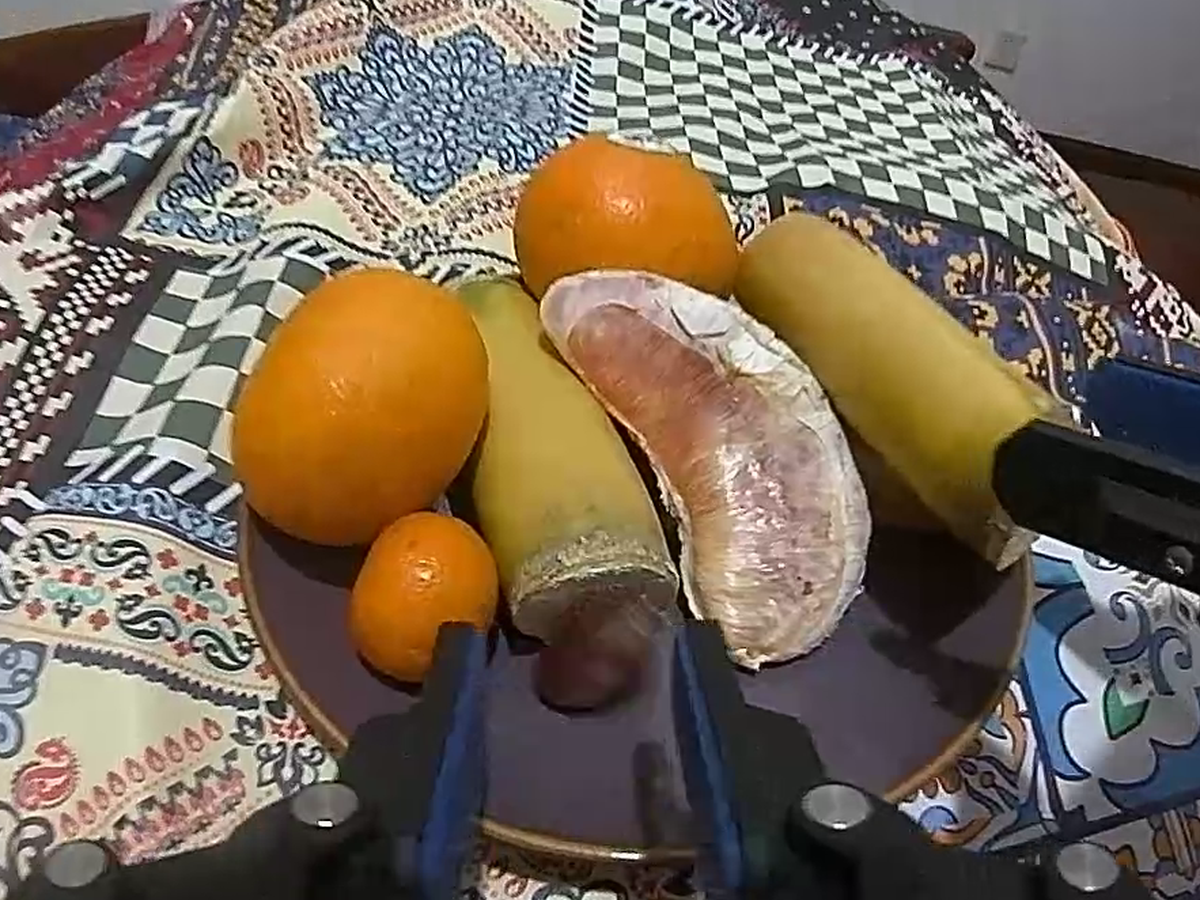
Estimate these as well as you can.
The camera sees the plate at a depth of 16.9 centimetres.
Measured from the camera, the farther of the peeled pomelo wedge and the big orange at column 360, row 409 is the peeled pomelo wedge.
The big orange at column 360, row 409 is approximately 4.8 centimetres in width.
